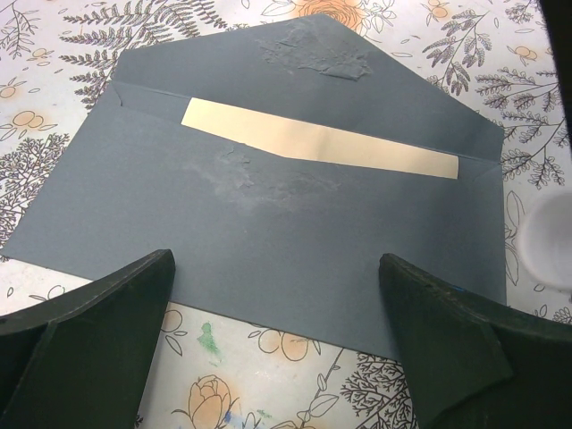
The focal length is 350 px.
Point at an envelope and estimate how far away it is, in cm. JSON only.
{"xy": [279, 239], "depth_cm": 15.9}
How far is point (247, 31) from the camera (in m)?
0.214
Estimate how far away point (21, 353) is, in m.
0.062
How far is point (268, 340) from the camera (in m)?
0.141
